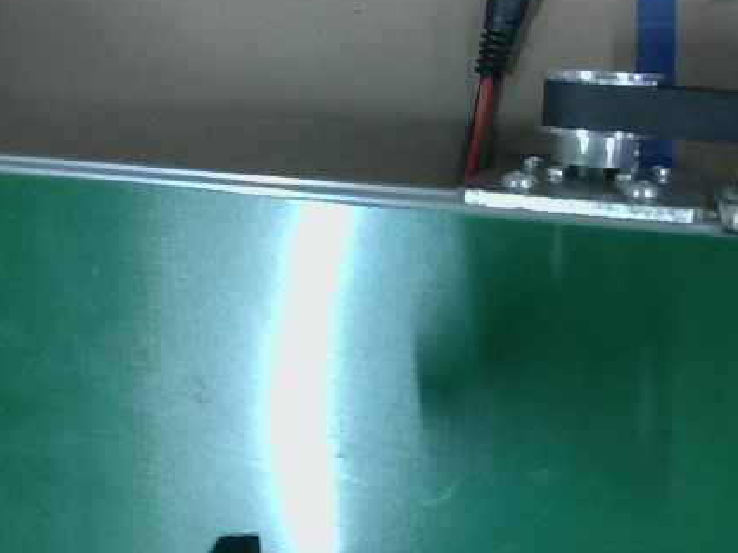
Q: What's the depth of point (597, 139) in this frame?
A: 172 millimeters
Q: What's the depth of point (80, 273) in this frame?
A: 197 millimeters
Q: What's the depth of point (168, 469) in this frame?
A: 201 millimeters
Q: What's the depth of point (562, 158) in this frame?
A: 176 millimeters
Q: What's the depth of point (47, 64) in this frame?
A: 265 millimeters
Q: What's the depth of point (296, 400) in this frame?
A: 185 millimeters
